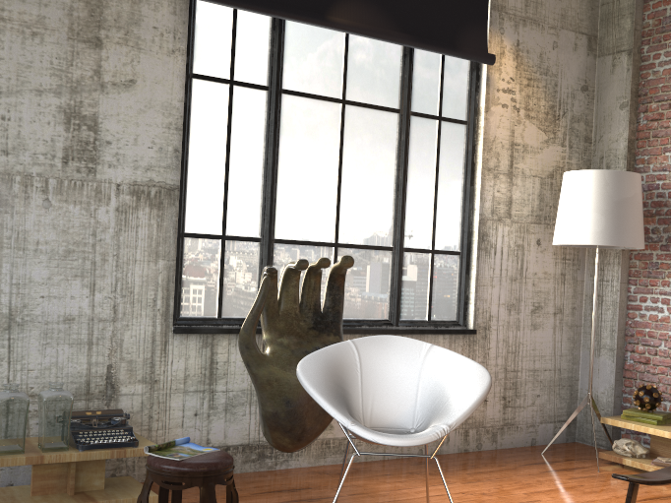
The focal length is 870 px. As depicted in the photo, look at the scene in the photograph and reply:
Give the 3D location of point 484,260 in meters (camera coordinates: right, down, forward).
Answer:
(1.19, 0.07, 6.93)

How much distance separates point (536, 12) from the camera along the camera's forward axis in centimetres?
719

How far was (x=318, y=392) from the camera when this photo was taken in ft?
14.9

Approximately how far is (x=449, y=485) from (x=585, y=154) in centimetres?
330

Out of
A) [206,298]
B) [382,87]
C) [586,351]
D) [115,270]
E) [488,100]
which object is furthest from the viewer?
[586,351]

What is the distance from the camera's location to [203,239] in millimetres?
5766

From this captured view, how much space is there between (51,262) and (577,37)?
476cm

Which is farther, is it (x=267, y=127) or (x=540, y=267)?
(x=540, y=267)

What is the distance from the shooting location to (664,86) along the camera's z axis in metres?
7.09

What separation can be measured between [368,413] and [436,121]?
9.01 ft

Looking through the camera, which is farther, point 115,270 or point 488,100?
point 488,100

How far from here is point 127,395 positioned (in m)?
5.40

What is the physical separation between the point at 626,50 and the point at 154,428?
489 centimetres

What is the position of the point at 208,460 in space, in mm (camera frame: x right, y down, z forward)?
(-603, 987, 4110)

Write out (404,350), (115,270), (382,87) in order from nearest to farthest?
(404,350) < (115,270) < (382,87)

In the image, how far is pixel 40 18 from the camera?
510 cm

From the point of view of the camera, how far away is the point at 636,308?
23.6 ft

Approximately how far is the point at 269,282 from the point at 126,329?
96 centimetres

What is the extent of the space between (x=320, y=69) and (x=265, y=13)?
0.65 meters

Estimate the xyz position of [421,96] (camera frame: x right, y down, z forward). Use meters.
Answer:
(0.66, -1.18, 6.70)

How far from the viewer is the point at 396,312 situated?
259 inches

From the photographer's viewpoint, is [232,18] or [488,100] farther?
[488,100]

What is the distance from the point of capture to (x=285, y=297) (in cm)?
551
